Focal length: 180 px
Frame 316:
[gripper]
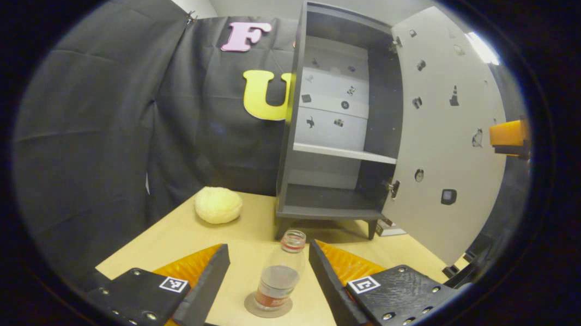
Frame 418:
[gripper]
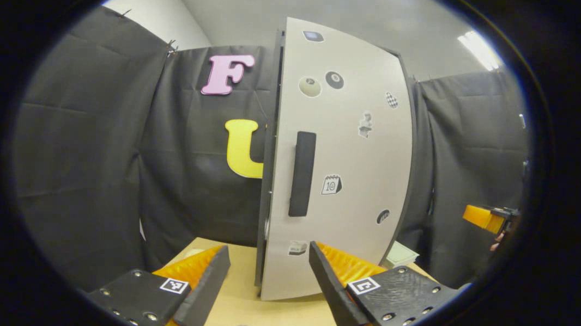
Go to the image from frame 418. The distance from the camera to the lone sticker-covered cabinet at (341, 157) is 13.7 inches.
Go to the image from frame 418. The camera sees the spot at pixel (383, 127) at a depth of 14.4 inches.
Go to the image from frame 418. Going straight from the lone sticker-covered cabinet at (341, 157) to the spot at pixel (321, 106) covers 4.8 inches.
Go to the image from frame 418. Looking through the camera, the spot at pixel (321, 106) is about 13.0 inches away.
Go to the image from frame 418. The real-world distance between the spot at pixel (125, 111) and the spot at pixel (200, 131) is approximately 18.8 inches.
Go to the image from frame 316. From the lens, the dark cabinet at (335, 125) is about 30.3 inches away.
